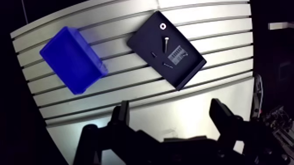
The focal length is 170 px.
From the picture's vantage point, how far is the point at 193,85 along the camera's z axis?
533 millimetres

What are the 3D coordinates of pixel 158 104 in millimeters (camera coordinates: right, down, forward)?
(57, 63, 532)

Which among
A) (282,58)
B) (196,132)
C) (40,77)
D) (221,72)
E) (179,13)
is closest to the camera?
(179,13)

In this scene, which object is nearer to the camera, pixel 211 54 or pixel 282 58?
pixel 211 54

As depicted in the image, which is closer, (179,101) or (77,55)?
(77,55)

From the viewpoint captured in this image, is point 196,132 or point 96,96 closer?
point 96,96

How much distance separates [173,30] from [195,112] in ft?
0.94

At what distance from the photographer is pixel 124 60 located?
1.573 ft

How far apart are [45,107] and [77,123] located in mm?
129

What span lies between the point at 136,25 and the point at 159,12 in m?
0.07

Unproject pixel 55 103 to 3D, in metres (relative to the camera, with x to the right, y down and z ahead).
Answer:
(-0.287, 0.066, 0.514)

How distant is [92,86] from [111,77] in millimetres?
67

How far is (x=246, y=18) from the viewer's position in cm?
45.5

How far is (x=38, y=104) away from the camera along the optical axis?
0.50m

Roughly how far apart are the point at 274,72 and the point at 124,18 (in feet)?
6.92

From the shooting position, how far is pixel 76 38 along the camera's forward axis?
1.227ft

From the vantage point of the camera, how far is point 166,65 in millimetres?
486

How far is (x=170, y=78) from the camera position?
50.5 centimetres

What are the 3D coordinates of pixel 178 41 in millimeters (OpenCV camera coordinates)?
(110, -124, 465)

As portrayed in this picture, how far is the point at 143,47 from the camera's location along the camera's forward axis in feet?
1.52

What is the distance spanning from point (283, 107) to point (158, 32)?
7.991 ft

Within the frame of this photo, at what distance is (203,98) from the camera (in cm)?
54.1

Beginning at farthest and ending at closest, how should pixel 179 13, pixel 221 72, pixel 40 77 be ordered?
pixel 221 72
pixel 40 77
pixel 179 13
